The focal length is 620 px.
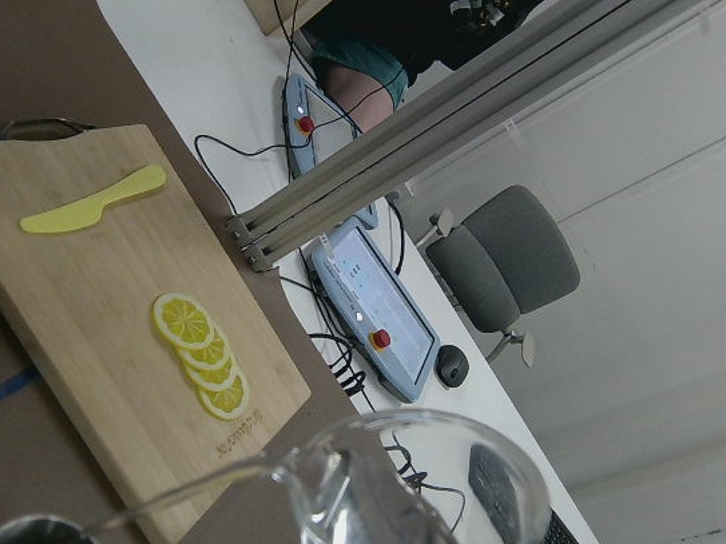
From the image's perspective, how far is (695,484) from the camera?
214.6 centimetres

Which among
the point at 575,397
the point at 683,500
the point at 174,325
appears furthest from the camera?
the point at 575,397

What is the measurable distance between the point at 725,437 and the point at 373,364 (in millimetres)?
1836

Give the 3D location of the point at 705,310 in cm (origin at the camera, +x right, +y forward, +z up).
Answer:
(132.9, 242.3, -15.1)

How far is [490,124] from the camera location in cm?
55.5

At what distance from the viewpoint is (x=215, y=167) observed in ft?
2.965

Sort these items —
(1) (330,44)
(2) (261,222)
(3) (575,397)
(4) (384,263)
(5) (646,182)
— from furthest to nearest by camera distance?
(3) (575,397), (5) (646,182), (1) (330,44), (4) (384,263), (2) (261,222)

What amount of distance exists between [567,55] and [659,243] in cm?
210.5

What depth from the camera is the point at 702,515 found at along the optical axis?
6.679 ft

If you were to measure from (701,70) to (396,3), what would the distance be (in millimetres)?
1294

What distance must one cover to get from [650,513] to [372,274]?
1677mm

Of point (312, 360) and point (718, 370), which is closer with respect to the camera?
point (312, 360)

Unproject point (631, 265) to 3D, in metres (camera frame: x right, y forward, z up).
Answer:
(1.056, 2.449, 0.026)

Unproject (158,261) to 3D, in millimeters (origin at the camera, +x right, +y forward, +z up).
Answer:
(-184, 554, 10)

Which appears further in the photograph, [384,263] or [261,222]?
[384,263]

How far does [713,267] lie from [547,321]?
65.4 centimetres

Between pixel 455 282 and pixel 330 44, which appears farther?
pixel 455 282

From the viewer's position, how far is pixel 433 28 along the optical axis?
1.481 meters

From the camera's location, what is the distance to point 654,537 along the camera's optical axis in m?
2.081

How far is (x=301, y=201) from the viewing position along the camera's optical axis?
0.634 metres

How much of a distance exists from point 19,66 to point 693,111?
2237mm

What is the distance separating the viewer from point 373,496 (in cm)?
23.8

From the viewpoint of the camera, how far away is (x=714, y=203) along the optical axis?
227.3 centimetres
